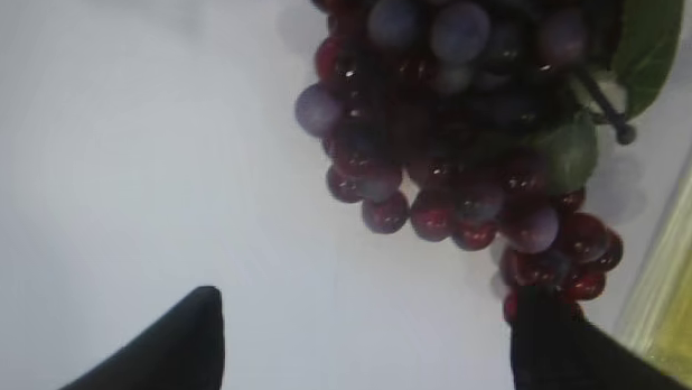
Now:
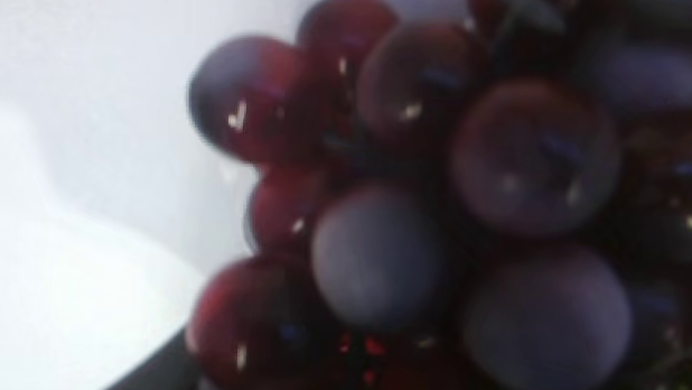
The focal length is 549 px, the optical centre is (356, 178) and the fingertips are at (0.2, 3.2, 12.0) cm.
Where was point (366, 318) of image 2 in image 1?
[388, 42]
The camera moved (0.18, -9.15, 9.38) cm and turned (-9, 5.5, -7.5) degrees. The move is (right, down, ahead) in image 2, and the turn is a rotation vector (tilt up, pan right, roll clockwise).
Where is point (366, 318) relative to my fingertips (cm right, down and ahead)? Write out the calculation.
In image 1: (388, 42)
Lens distortion: small
Without the rotation = (388, 42) rotated by (9, -5.5, 7.5) degrees = (360, -51)
Parallax in y = -51 − 318 = -369 px
Pixels from centre = -51 − 178 = -229 px
Depth = (focal length × move down − pixels from centre × move ahead) ÷ parallax = (549 × (-9.15) − (-229) × 9.38) ÷ (-369) = (-5023.35 − (-2148.02)) ÷ (-369) = -2875.33 ÷ (-369) = 7.8 cm
Right of the camera = (x − centre x) × depth ÷ focal length = (366 − 356) × 7.8 ÷ 549 = 0.1 cm
Down from the camera = (y − centre y) × depth ÷ focal length = (318 − 178) × 7.8 ÷ 549 = 2.0 cm
From the fingertips = (right, down, depth) − fingertips = (0.1, 2.0, 7.8) − (0.2, 3.2, 12.0) = (-0.1, -1.2, -4.2) cm
Between the fingers? no
